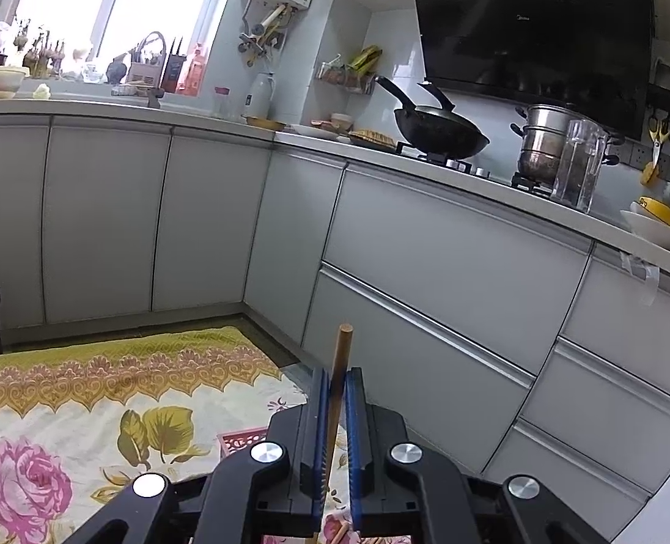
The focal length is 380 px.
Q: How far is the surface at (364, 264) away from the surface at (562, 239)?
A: 55.6 cm
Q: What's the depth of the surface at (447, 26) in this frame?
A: 116.7 cm
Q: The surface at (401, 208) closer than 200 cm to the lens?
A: yes
